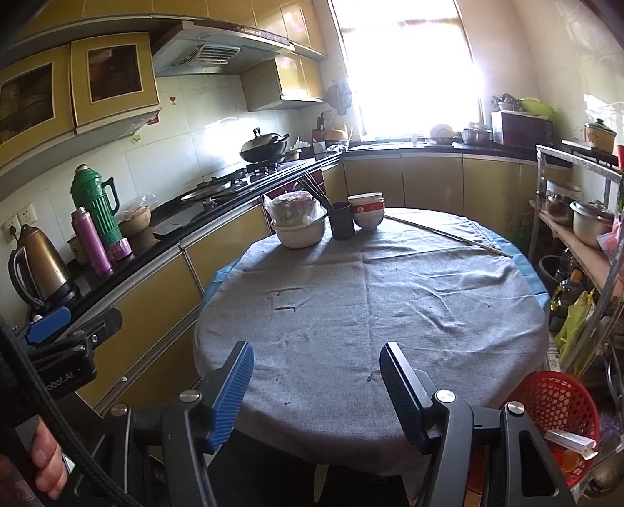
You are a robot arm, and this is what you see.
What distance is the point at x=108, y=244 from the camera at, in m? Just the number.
0.628

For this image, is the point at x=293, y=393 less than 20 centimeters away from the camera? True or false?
false

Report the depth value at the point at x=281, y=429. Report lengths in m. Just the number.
0.292

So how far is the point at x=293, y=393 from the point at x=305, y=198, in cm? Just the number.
55.4

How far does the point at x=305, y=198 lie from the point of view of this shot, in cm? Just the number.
75.5

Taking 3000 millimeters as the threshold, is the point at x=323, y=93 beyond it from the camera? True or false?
false

